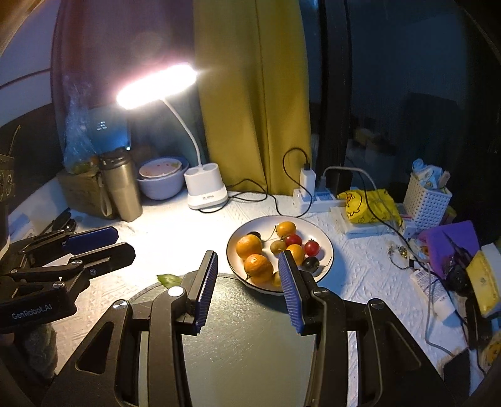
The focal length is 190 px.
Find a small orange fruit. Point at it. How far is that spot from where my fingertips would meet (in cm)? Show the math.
Where the fingertips would meet: at (249, 257), depth ≈ 12.9 cm
Small orange fruit: at (249, 245), depth ≈ 29.2 cm
Ahead = object depth − fingertip depth = 29.2 − 12.9 = 16.3 cm
Right of the fingertips ≈ 0.1 cm
Down from the fingertips ≈ 2.6 cm
Distance = √(ahead² + right² + down²) = √(16.3² + 0.1² + 2.6²) = 16.5 cm
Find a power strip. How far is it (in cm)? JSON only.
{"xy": [324, 199], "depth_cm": 42.5}
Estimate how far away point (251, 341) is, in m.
0.198
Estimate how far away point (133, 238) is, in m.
0.361
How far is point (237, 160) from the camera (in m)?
0.473
